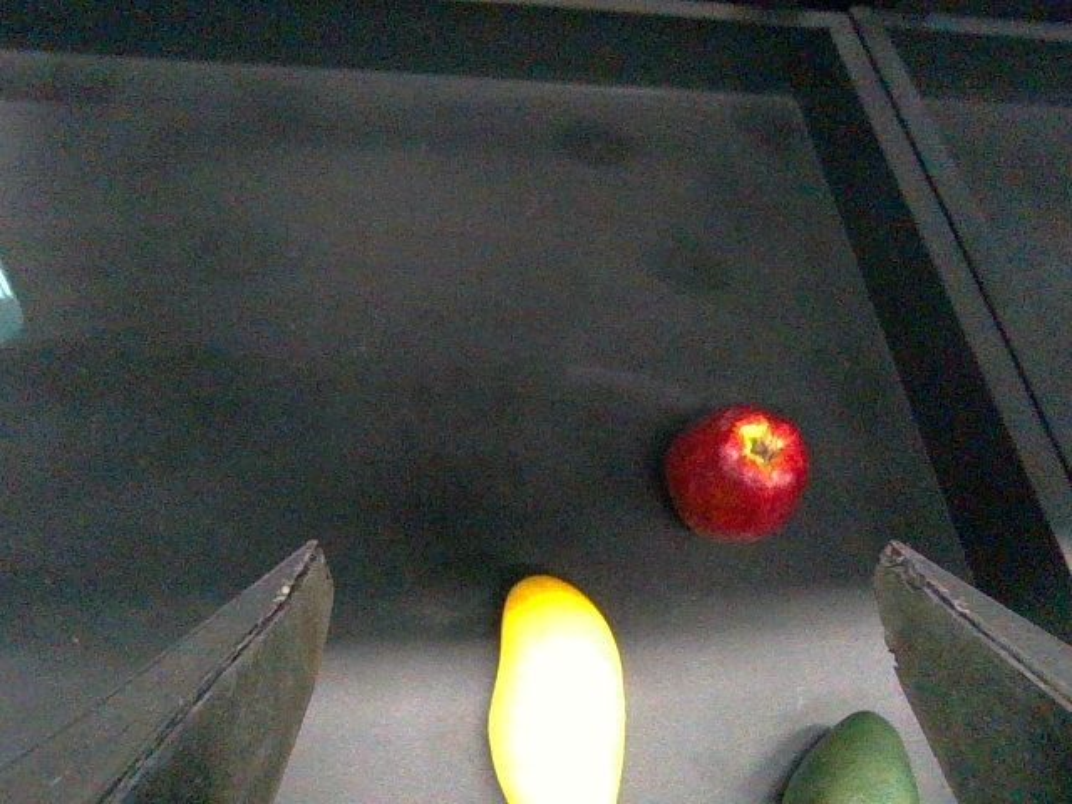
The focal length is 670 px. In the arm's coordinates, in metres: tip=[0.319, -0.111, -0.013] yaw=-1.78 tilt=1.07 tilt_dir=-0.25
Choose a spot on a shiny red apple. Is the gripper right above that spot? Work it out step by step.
Shiny red apple: at (737, 474)
Going straight down, the gripper lands at: (509, 722)
Gap right in the picture ≈ 0.108 m
Gap up in the picture ≈ 0.113 m
Picture right, in the arm's axes = (cos(yaw), sin(yaw)) = (cos(-1.78), sin(-1.78)) = (-0.208, -0.978)
Picture up, in the arm's axes = (-sin(yaw), cos(yaw)) = (0.978, -0.208)
Move = gap right × picture right + gap up × picture up = 0.108 × (-0.208, -0.978) + 0.113 × (0.978, -0.208) = (0.088, -0.129) m
Goal = tip + move = (0.319, -0.111) + (0.088, -0.129) = (0.407, -0.240) m
Distance to move = √(0.088² + (-0.129)²) = 0.156 m
Lined up (within 0.02 m)? 0.156 ≥ 0.02, so no
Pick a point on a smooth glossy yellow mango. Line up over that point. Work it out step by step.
Smooth glossy yellow mango: at (556, 694)
Going straight down, the gripper lands at: (509, 722)
Gap right in the picture ≈ 0.020 m
Gap up in the picture ≈ 0.012 m
Picture right, in the arm's axes = (cos(yaw), sin(yaw)) = (cos(-1.78), sin(-1.78)) = (-0.208, -0.978)
Picture up, in the arm's axes = (-sin(yaw), cos(yaw)) = (0.978, -0.208)
Move = gap right × picture right + gap up × picture up = 0.020 × (-0.208, -0.978) + 0.012 × (0.978, -0.208) = (0.008, -0.022) m
Goal = tip + move = (0.319, -0.111) + (0.008, -0.022) = (0.327, -0.133) m
Distance to move = √(0.008² + (-0.022)²) = 0.023 m
Already lined up (within 0.02 m)? 0.023 ≥ 0.02, so no
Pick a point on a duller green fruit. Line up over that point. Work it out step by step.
Duller green fruit: at (855, 762)
Going straight down, the gripper lands at: (509, 722)
Gap right in the picture ≈ 0.159 m
Gap up in the picture ≈ -0.012 m
Picture right, in the arm's axes = (cos(yaw), sin(yaw)) = (cos(-1.78), sin(-1.78)) = (-0.208, -0.978)
Picture up, in the arm's axes = (-sin(yaw), cos(yaw)) = (0.978, -0.208)
Move = gap right × picture right + gap up × picture up = 0.159 × (-0.208, -0.978) + (-0.012) × (0.978, -0.208) = (-0.045, -0.153) m
Goal = tip + move = (0.319, -0.111) + (-0.045, -0.153) = (0.274, -0.264) m
Distance to move = √((-0.045)² + (-0.153)²) = 0.159 m
Already lined up (within 0.02 m)? 0.159 ≥ 0.02, so no
